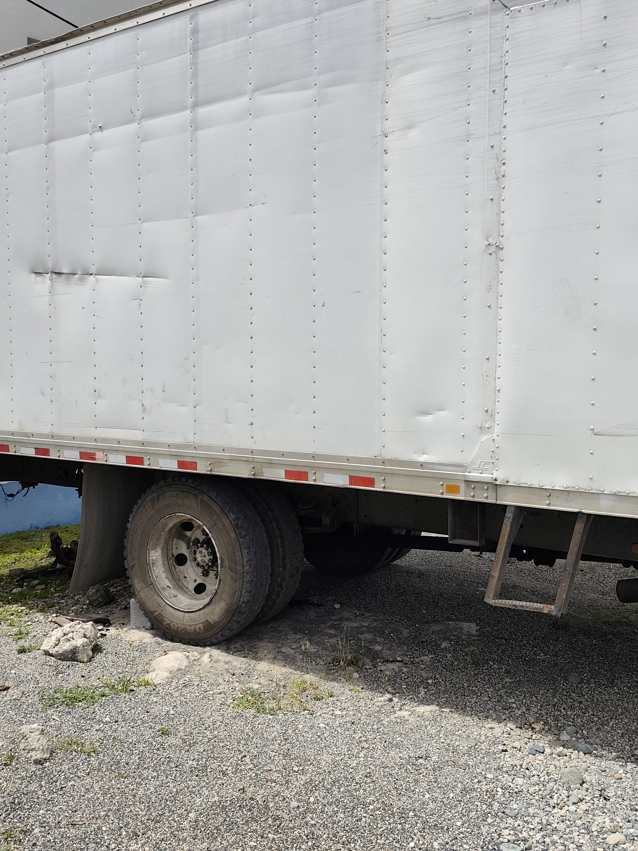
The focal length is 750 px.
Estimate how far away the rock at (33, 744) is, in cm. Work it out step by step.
Opposite edges: (35, 723), (35, 763)
Real span: about 16.7 cm
Span in pixels = 763 - 723 = 40 px
Depth = focal length * real span / span in pixels = 750 * 16.7 / 40 = 313.1 cm
